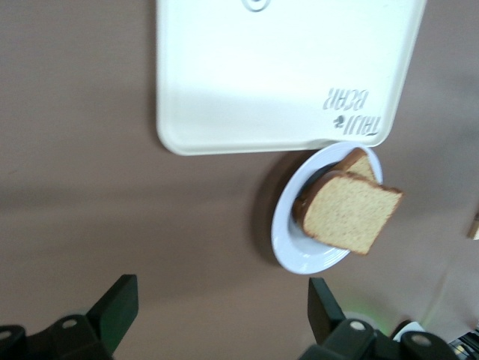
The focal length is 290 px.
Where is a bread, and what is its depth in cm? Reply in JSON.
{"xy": [345, 209], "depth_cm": 40.3}
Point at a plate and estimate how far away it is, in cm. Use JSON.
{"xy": [300, 254], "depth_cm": 45.5}
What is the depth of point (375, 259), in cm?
62.1
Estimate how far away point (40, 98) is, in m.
0.251
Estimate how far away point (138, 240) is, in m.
0.342
